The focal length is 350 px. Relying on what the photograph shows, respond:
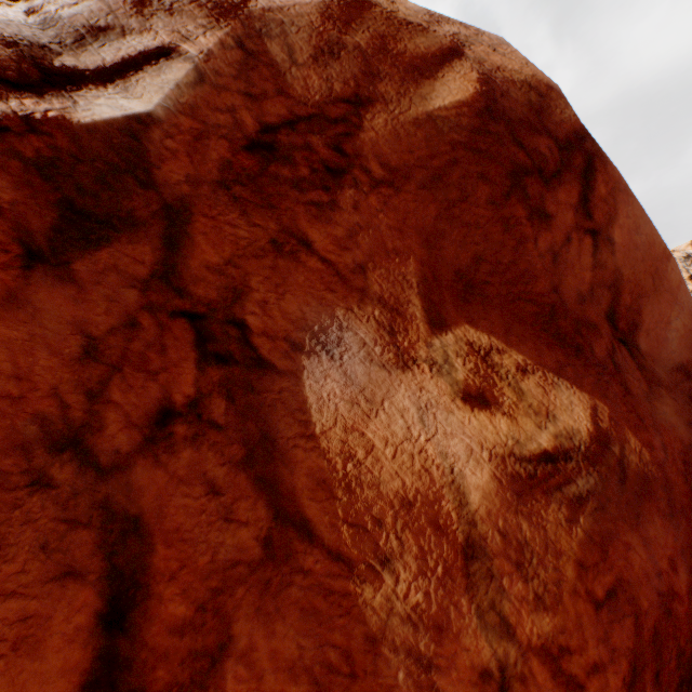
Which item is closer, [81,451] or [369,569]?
[81,451]

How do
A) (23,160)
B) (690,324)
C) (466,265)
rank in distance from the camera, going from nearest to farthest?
1. (23,160)
2. (466,265)
3. (690,324)

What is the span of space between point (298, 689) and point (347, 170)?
4.41 metres

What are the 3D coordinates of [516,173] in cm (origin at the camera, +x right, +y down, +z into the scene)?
(208, -210, 422)

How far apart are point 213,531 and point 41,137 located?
9.80 ft

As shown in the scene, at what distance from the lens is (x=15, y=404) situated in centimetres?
191

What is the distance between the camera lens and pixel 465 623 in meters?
2.47

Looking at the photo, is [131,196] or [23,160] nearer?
[23,160]

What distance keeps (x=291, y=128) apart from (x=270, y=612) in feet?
14.1

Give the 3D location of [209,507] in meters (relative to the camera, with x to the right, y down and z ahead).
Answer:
(-0.88, 1.04, 2.22)

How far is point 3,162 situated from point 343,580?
3623mm

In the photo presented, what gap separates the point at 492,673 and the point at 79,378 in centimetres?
342

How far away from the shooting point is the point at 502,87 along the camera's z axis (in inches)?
174

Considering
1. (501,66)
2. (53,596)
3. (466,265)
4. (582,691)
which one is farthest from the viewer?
(501,66)

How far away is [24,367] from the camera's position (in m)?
2.01

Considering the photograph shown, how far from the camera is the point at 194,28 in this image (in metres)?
3.68

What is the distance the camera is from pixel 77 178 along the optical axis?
2561mm

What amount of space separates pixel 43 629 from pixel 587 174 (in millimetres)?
6710

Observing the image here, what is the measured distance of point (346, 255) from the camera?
346cm

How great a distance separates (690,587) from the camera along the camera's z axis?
3.62 m

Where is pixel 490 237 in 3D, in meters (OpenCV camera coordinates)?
(1.70, -1.28, 4.07)

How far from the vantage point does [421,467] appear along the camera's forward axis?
280 cm

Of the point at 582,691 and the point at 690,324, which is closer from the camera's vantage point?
the point at 582,691
